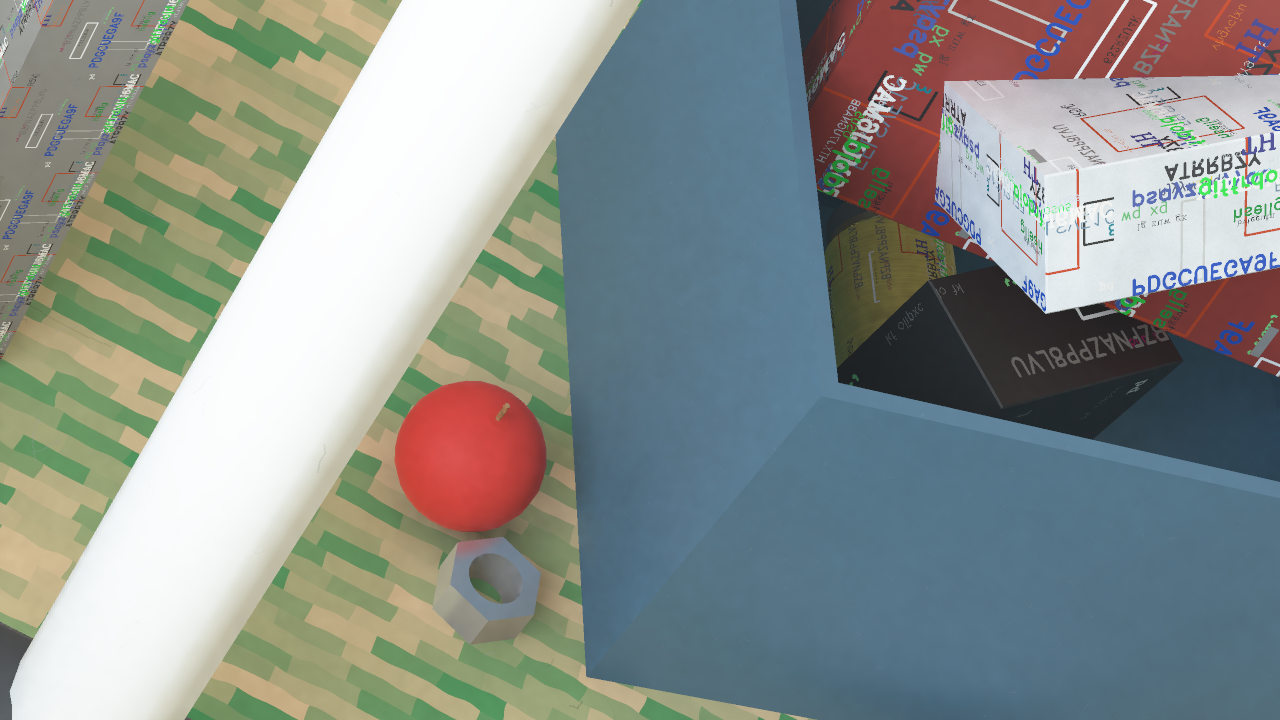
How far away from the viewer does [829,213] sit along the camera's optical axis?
5.709ft

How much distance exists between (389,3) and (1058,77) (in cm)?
36.6

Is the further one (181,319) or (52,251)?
(181,319)

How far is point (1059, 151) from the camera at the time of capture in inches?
55.85

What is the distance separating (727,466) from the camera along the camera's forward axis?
143.0 cm

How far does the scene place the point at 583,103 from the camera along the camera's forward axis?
1668 mm

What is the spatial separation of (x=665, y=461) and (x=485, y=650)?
4.39 inches

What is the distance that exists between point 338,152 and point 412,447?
489 millimetres

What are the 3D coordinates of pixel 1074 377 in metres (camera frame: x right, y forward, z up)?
(0.187, 1.537, -0.008)

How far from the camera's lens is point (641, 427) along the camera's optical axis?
1.52m

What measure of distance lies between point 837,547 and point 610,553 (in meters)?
0.12

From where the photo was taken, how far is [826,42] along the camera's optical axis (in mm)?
1523

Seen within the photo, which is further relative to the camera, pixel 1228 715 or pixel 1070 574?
pixel 1228 715

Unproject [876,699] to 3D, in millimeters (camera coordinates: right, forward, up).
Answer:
(103, 1551, -147)

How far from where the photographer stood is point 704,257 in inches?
58.89

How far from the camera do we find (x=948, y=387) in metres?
1.52
